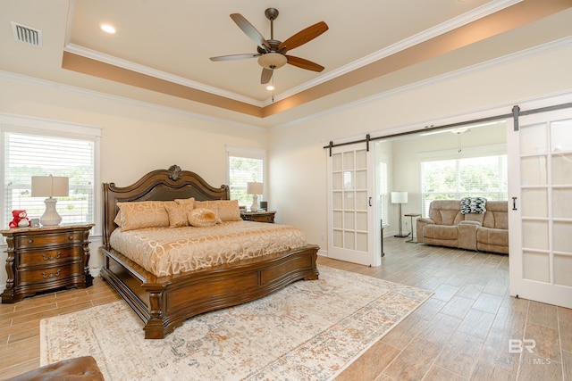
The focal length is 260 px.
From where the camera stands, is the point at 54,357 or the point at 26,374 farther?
the point at 54,357

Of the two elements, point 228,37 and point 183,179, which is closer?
point 228,37

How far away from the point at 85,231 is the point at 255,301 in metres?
2.47

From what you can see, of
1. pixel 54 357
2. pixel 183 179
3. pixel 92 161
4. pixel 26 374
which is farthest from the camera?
pixel 183 179

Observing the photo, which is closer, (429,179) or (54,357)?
(54,357)

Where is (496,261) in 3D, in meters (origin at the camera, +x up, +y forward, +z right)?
(-1.26, 4.64, 3.72)

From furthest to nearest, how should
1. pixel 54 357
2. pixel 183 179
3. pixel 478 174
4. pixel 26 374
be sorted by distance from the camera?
pixel 478 174, pixel 183 179, pixel 54 357, pixel 26 374

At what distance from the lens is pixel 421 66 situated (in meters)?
3.26

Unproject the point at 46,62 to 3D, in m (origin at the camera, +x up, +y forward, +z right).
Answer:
(1.53, 3.12, -2.83)

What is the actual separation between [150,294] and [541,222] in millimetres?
4097

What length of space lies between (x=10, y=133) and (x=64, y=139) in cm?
54

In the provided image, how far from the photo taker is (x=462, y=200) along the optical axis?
6051 mm

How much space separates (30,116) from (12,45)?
110cm

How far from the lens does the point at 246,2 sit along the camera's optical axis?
104 inches

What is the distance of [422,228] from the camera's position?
6.25 m

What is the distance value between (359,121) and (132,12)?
11.4 ft

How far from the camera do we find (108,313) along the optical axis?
2.71m

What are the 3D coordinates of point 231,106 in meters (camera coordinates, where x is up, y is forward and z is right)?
(1.59, 4.96, -1.02)

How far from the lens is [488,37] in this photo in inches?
105

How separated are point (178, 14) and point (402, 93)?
3196mm

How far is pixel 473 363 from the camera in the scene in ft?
6.17

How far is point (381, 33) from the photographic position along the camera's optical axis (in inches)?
123

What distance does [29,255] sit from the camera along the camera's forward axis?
10.2 feet
